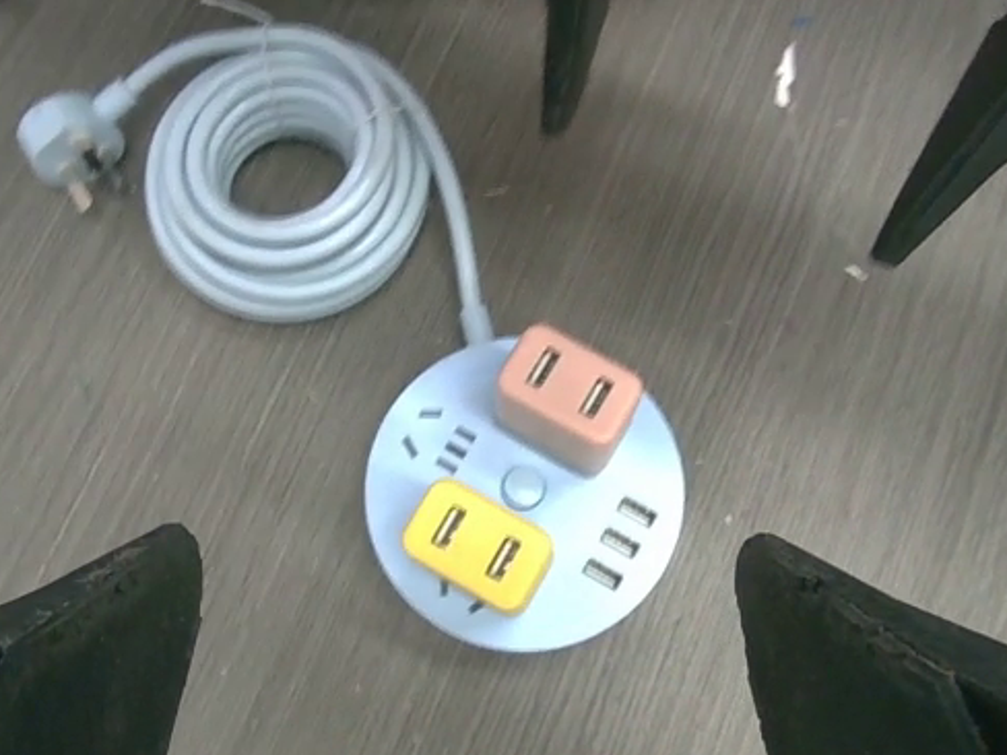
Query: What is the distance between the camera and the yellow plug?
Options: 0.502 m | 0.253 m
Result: 0.253 m
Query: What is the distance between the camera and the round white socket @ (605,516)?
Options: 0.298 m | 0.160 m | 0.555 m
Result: 0.298 m
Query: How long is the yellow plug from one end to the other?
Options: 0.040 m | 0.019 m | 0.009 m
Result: 0.040 m
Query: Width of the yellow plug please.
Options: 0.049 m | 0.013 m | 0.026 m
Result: 0.026 m
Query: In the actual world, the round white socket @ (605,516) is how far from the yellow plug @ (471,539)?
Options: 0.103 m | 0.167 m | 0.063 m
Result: 0.063 m
